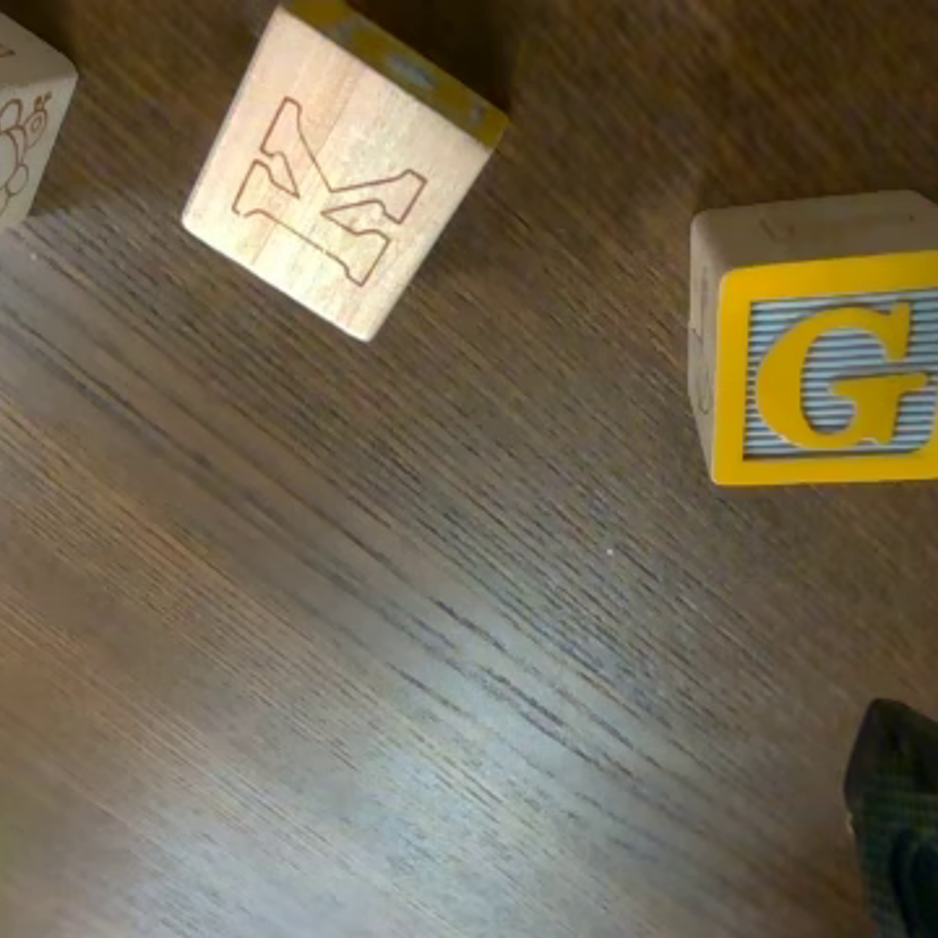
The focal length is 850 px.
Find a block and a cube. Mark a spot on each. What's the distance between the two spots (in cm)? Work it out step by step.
Block: pixel (358, 139), depth ~ 10.4 cm
Cube: pixel (842, 285), depth ~ 10.0 cm
Difference across the image ~ 6.1 cm
Depth difference = 10.4 - 10.0 = 0.4 cm
Total distance = sqrt(difference across the image**2 + depth difference**2) = sqrt(6.1**2 + 0.4**2) = 6.1 cm
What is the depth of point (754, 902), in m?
0.197
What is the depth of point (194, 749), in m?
0.209
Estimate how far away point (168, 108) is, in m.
0.135
